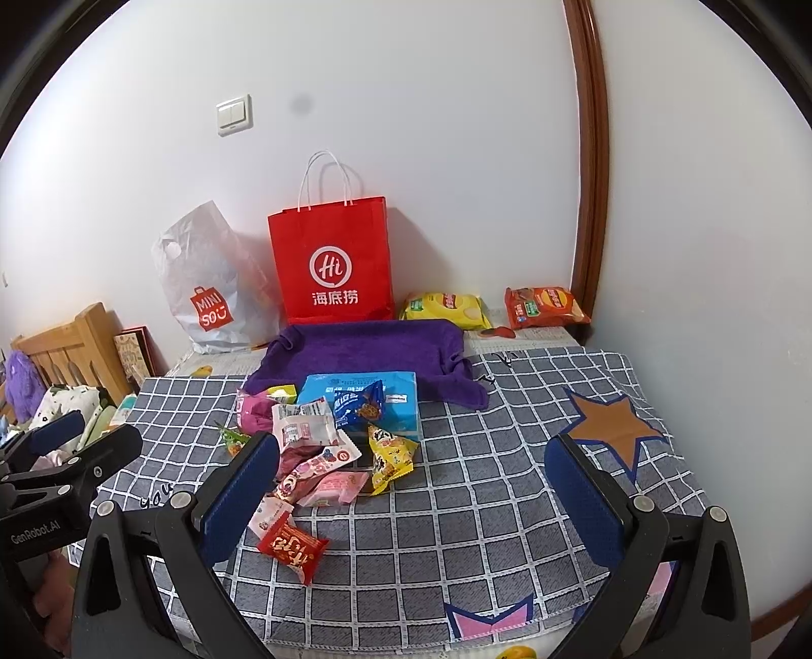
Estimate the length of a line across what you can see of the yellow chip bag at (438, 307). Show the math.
True size ≈ 17.6 cm
Opposite edges: (405, 302), (488, 315)
Size in the image = sqrt((488 - 405)^2 + (315 - 302)^2) = 84 px
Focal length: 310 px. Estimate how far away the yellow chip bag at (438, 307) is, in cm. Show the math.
Distance from the camera = focal length * true size / size in the image = 310 * 17.6 / 84 = 65.0 cm
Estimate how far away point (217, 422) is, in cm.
40.5
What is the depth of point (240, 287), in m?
0.543
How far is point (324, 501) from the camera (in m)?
0.291
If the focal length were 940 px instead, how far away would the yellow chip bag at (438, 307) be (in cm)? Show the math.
Distance from the camera = focal length * true size / size in the image = 940 * 17.6 / 84 = 197.0 cm
